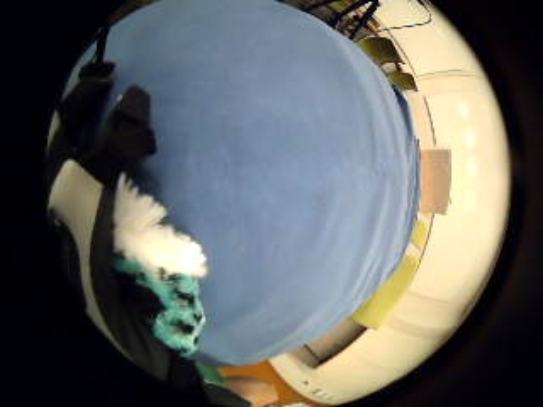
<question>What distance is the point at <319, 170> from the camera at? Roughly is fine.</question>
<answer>roughly 5cm</answer>
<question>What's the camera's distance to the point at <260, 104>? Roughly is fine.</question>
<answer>roughly 4cm</answer>
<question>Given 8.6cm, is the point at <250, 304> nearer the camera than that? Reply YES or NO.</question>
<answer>YES</answer>
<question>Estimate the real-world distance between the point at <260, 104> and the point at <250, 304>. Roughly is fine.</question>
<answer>roughly 9cm</answer>
